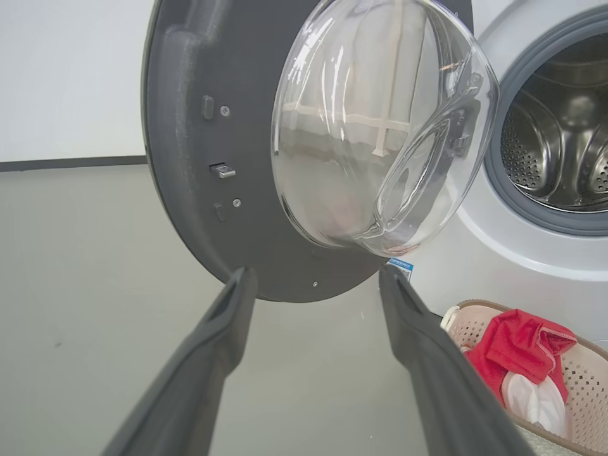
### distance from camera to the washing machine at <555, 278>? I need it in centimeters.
54.4 centimeters.

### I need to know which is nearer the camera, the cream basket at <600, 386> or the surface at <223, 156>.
The surface at <223, 156>.

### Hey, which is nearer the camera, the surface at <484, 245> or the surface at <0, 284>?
The surface at <484, 245>.

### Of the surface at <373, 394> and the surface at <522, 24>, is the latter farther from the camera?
No.

